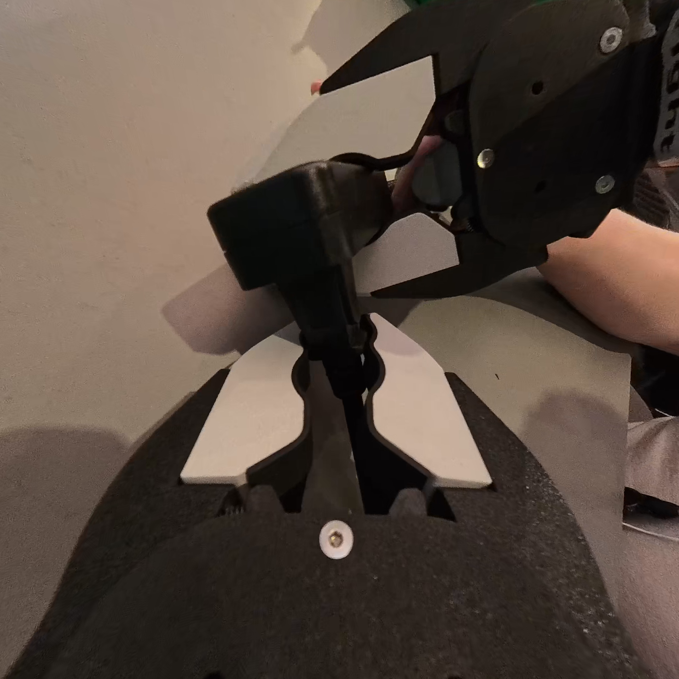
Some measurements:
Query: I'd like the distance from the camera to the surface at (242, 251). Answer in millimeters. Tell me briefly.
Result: The estimated depth of the surface at (242, 251) from the camera is 76 mm.
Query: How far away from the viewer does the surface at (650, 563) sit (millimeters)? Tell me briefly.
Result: The estimated depth of the surface at (650, 563) from the camera is 208 mm.
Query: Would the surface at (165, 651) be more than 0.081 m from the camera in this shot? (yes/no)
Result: no
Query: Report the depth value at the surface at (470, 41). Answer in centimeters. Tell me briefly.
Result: Measured from the camera, the surface at (470, 41) is 9.4 cm away.
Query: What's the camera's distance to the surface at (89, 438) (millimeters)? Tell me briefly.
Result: Measured from the camera, the surface at (89, 438) is 108 mm away.
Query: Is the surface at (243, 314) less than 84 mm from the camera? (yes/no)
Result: no
